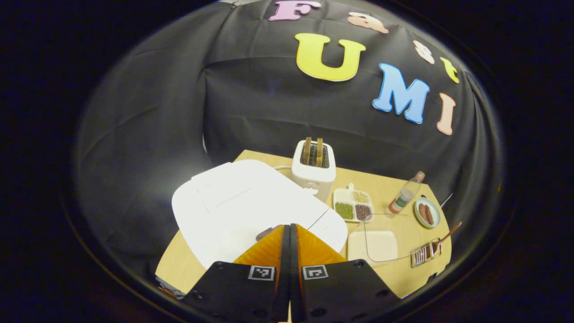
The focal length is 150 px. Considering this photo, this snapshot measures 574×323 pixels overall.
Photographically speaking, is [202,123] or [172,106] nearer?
[172,106]

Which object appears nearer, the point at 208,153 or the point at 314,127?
the point at 314,127

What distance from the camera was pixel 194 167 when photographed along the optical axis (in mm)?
758

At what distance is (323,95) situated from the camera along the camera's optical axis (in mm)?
618

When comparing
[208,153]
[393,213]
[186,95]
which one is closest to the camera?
[393,213]

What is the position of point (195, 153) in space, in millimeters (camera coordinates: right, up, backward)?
(-564, 69, -747)

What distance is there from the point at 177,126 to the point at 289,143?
64.8 centimetres

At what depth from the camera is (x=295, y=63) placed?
21.30 inches

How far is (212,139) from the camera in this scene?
87.8cm

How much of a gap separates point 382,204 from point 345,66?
768 millimetres

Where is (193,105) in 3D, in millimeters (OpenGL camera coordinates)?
(-533, 375, -618)

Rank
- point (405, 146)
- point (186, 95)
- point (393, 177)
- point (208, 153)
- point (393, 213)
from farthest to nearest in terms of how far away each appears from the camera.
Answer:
point (208, 153), point (393, 177), point (405, 146), point (186, 95), point (393, 213)

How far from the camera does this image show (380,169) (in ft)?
2.586

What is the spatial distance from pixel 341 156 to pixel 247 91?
2.211 ft

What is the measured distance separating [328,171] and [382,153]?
0.532 meters

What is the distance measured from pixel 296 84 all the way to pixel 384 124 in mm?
525

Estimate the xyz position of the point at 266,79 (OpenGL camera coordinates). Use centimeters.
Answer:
(-10.8, 48.9, -60.8)

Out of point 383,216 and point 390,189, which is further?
point 390,189

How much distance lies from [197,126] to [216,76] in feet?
1.201

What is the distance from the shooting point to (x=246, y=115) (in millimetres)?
748

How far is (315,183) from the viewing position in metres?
0.427

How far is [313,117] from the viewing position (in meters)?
0.698

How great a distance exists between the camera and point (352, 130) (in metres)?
0.692
